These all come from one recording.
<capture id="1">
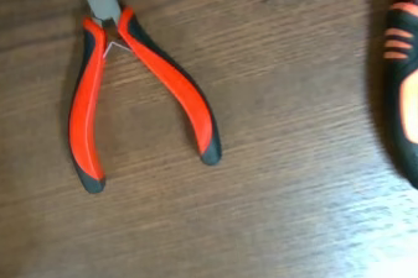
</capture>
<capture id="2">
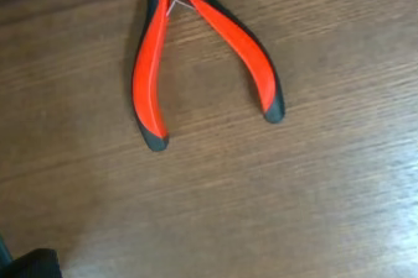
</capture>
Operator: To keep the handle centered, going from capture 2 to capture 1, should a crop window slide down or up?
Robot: Down
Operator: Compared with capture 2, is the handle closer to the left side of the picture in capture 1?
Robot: Yes
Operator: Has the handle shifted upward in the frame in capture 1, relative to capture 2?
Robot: No
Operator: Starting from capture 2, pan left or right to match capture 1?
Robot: Right
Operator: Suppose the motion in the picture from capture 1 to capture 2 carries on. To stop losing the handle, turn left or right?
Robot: Right
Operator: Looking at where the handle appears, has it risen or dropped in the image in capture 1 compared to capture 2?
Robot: Dropped
